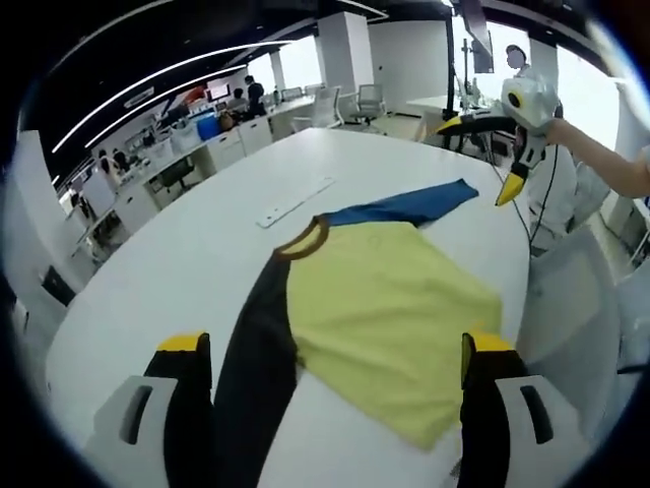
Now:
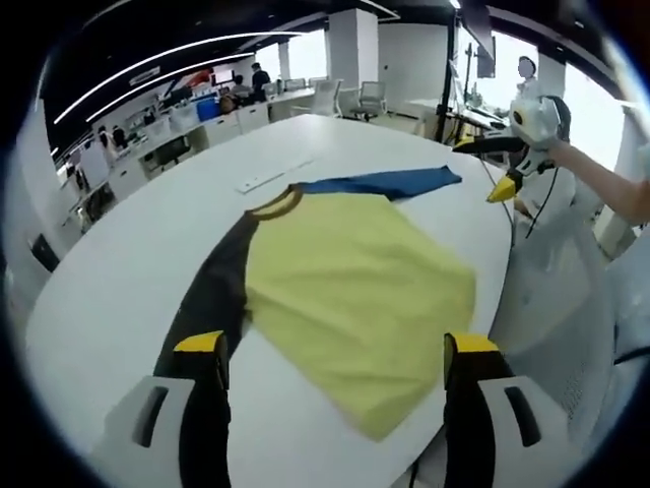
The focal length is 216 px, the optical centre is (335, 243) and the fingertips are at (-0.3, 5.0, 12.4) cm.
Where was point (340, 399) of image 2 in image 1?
[396, 425]
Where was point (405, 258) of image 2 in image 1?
[439, 292]
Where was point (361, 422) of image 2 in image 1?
[413, 441]
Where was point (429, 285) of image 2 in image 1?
[463, 317]
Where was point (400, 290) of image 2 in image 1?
[438, 324]
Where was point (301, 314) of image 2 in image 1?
[351, 357]
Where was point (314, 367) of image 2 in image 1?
[370, 403]
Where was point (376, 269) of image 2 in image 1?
[414, 307]
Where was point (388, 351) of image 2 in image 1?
[432, 380]
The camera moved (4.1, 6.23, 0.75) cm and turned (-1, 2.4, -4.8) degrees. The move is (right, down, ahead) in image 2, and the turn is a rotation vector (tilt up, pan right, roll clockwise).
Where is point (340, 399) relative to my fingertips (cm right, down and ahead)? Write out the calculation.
In image 1: (396, 425)
Lens distortion: too large to triangulate
Depth ≈ 18.4 cm
Right of the camera ≈ 0.5 cm
Down from the camera ≈ 16.5 cm
From the fingertips = (right, down, depth) - fingertips = (0.5, 16.5, 18.4) - (-0.3, 5.0, 12.4) = (0.8, 11.5, 6.0) cm
Between the fingers? no
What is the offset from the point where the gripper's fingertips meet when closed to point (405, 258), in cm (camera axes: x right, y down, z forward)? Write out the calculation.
In image 1: (439, 292)
Lens distortion: too large to triangulate
Depth ≈ 31.4 cm
Right of the camera ≈ 10.6 cm
Down from the camera ≈ 2.4 cm
From the fingertips = (right, down, depth) - fingertips = (10.6, 2.4, 31.4) - (-0.3, 5.0, 12.4) = (10.9, -2.6, 19.0) cm
Between the fingers? no
